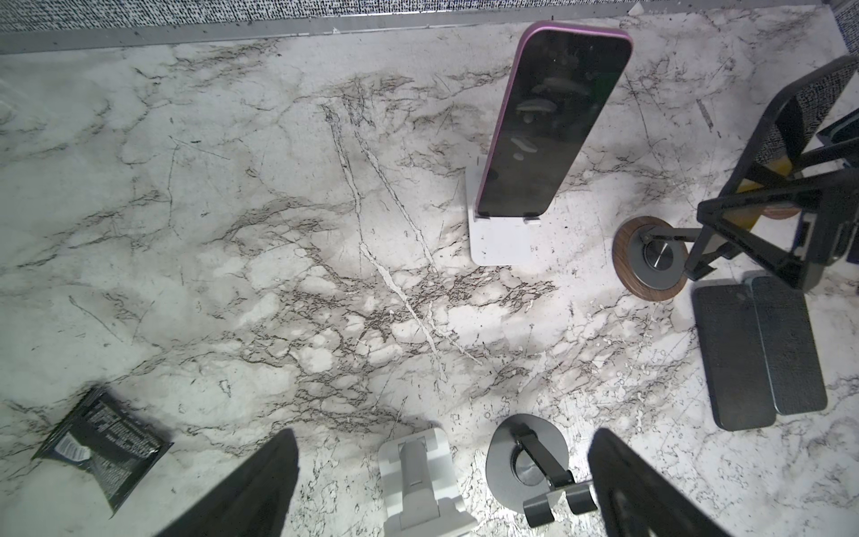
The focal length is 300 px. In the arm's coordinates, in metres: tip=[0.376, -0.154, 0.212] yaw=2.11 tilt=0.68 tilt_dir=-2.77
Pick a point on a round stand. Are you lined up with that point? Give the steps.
Round stand: pixel (650, 261)
Going straight down, the gripper lands at: (410, 376)
Offset right in the picture ≈ 0.264 m
Offset up in the picture ≈ 0.114 m
Picture right, in the arm's axes = (cos(yaw), sin(yaw)) = (cos(2.11), sin(2.11)) = (-0.513, 0.858)
Picture up, in the arm's axes = (-sin(yaw), cos(yaw)) = (-0.858, -0.513)
Move = offset right × picture right + offset up × picture up = 0.264 × (-0.513, 0.858) + 0.114 × (-0.858, -0.513) = (-0.233, 0.168) m
Target = tip + move = (0.376, -0.154) + (-0.233, 0.168) = (0.143, 0.014) m
Length of the move = √((-0.233)² + 0.168²) = 0.287 m
Lined up (within 0.02 m)? 0.287 ≥ 0.02, so no
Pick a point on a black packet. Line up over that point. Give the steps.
Black packet: pixel (102, 447)
Going straight down, the gripper lands at: (410, 376)
Offset right in the picture ≈ -0.241 m
Offset up in the picture ≈ -0.044 m
Picture right, in the arm's axes = (cos(yaw), sin(yaw)) = (cos(2.11), sin(2.11)) = (-0.513, 0.858)
Picture up, in the arm's axes = (-sin(yaw), cos(yaw)) = (-0.858, -0.513)
Move = offset right × picture right + offset up × picture up = -0.241 × (-0.513, 0.858) + (-0.044) × (-0.858, -0.513) = (0.161, -0.184) m
Target = tip + move = (0.376, -0.154) + (0.161, -0.184) = (0.537, -0.338) m
Length of the move = √(0.161² + (-0.184)²) = 0.244 m
Already lined up (within 0.02 m)? 0.244 ≥ 0.02, so no
